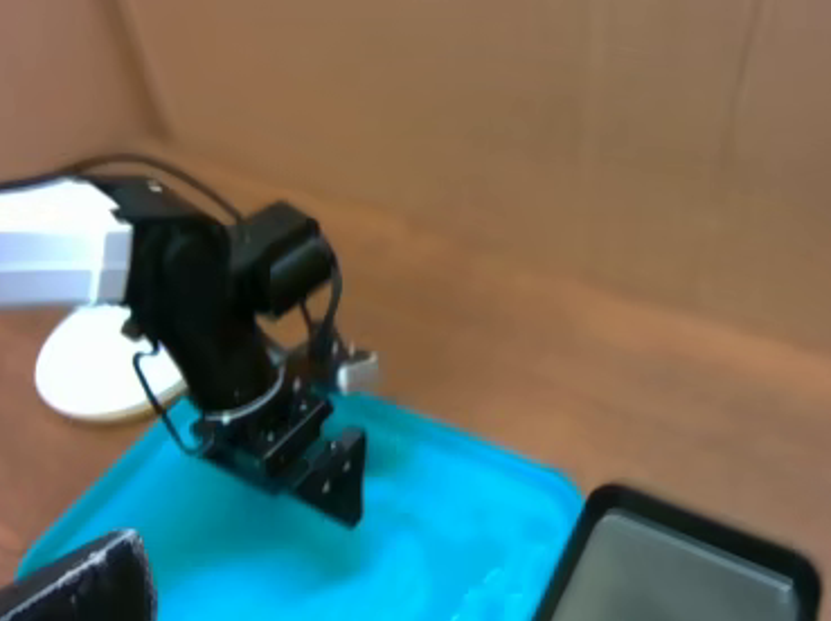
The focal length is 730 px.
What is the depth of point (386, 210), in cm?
96.8
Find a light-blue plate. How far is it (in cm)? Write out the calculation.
Pixel: (320, 617)
Edge pixels: (25, 557), (561, 550)
Apparent size = sqrt((561 - 25)^2 + (557 - 550)^2) = 536 px
Physical size: about 45.2 cm
Depth = focal length * physical size / apparent size = 730 * 45.2 / 536 = 61.6 cm
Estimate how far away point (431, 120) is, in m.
0.837
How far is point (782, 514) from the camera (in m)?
0.625
